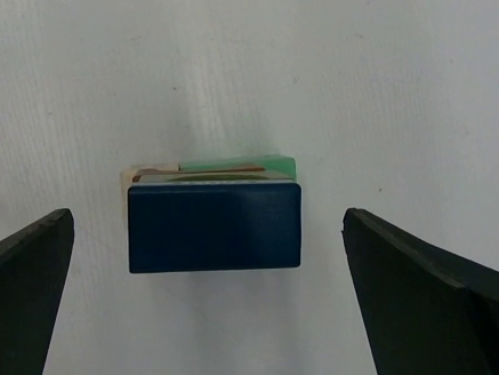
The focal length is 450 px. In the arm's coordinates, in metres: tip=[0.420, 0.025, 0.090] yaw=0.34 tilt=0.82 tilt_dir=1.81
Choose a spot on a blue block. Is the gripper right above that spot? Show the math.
Blue block: at (208, 226)
Spot straight below the gripper: (211, 207)
Offset right in the picture ≈ 0.000 m
Offset up in the picture ≈ -0.007 m
Picture right, in the arm's axes = (cos(yaw), sin(yaw)) = (cos(0.34), sin(0.34)) = (0.943, 0.333)
Picture up, in the arm's axes = (-sin(yaw), cos(yaw)) = (-0.333, 0.943)
Move = offset right * picture right + offset up * picture up = 0.000 * (0.943, 0.333) + (-0.007) * (-0.333, 0.943) = (0.002, -0.007) m
New position = tip + move = (0.420, 0.025) + (0.002, -0.007) = (0.422, 0.018) m
Distance to move = sqrt(0.002^2 + (-0.007)^2) = 0.007 m
Lined up (within 0.02 m)? 0.007 < 0.02, so yes
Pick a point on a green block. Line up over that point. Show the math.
Green block: at (273, 159)
Spot straight below the gripper: (211, 207)
Offset right in the picture ≈ 0.043 m
Offset up in the picture ≈ 0.009 m
Picture right, in the arm's axes = (cos(yaw), sin(yaw)) = (cos(0.34), sin(0.34)) = (0.943, 0.333)
Picture up, in the arm's axes = (-sin(yaw), cos(yaw)) = (-0.333, 0.943)
Move = offset right * picture right + offset up * picture up = 0.043 * (0.943, 0.333) + 0.009 * (-0.333, 0.943) = (0.038, 0.023) m
New position = tip + move = (0.420, 0.025) + (0.038, 0.023) = (0.458, 0.048) m
Distance to move = sqrt(0.038^2 + 0.023^2) = 0.044 m
Already lined up (within 0.02 m)? 0.044 >= 0.02, so no
